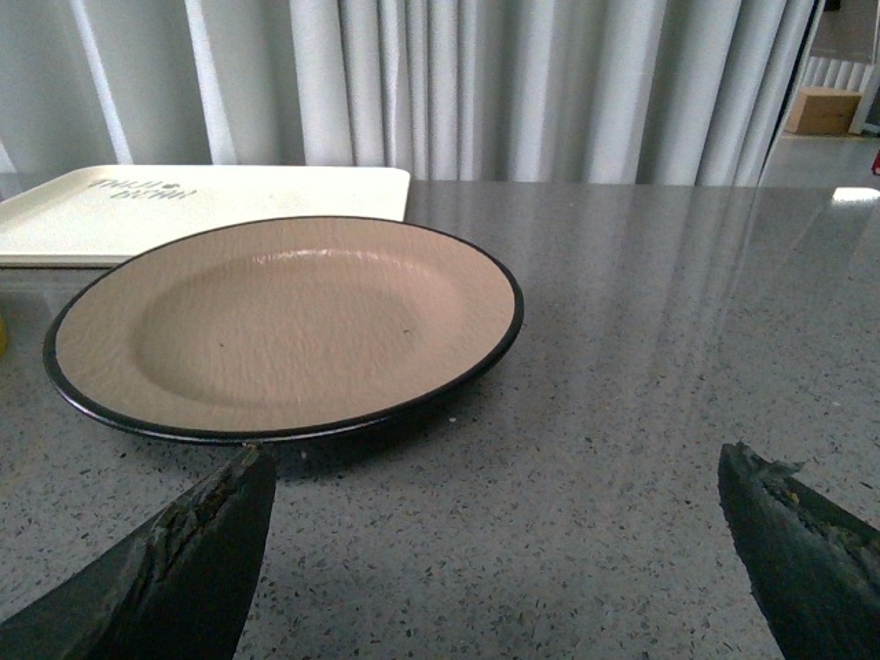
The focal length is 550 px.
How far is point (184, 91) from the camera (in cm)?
65.3
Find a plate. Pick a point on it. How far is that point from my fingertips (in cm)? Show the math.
Where the fingertips would meet: pixel (483, 459), depth ≈ 10.0 cm
Plate: pixel (83, 378), depth ≈ 21.7 cm
Forward = object depth - fingertip depth = 21.7 - 10.0 = 11.7 cm
Right of the fingertips ≈ -15.0 cm
Down from the fingertips ≈ -0.6 cm
Distance = √(forward² + right² + down²) = √(11.7² + (-15.0)² + (-0.6)²) = 19.0 cm
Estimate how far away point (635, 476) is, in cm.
23.9
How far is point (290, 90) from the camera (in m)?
0.647
